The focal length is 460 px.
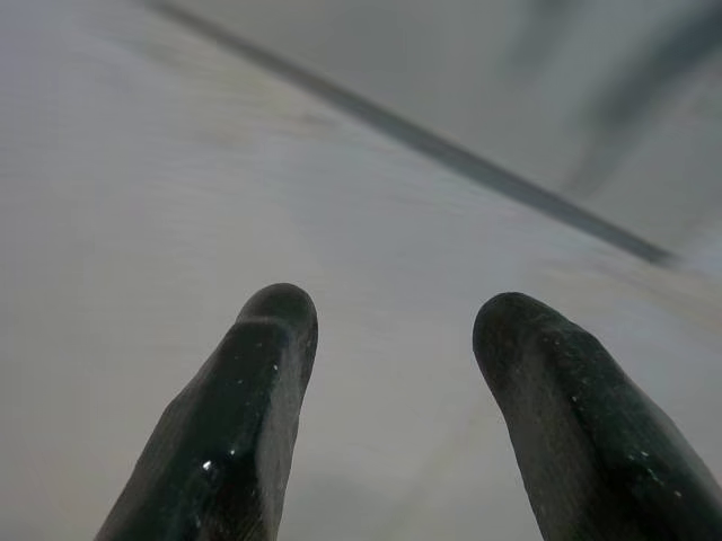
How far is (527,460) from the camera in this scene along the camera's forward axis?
0.079 meters

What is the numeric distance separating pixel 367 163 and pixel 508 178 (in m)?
0.072

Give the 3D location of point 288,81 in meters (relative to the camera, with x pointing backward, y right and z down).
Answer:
(-0.215, -0.038, -0.091)

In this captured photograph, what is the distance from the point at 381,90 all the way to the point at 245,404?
0.612 feet

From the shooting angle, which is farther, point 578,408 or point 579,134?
point 579,134

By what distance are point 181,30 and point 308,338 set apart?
0.184m

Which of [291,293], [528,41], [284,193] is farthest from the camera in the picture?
[284,193]

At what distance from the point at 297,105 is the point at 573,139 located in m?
0.135

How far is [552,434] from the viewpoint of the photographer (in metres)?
0.069

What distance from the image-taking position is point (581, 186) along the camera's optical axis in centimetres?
23.5

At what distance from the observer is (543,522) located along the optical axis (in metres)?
0.074

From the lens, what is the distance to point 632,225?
0.813 feet

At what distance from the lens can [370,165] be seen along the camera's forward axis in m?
0.236

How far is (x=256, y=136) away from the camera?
0.231m

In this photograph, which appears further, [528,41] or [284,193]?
[284,193]

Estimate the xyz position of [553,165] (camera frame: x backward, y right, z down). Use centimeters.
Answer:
(-22.9, 9.3, -5.5)

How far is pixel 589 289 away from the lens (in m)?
0.272

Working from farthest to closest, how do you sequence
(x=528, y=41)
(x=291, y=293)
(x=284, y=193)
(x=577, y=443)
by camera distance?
1. (x=284, y=193)
2. (x=528, y=41)
3. (x=291, y=293)
4. (x=577, y=443)

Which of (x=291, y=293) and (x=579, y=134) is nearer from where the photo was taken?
(x=291, y=293)

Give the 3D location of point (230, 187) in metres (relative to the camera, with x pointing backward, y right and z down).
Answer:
(-0.247, -0.074, -0.047)

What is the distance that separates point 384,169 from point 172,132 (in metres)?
0.110

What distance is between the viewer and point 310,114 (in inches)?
8.79
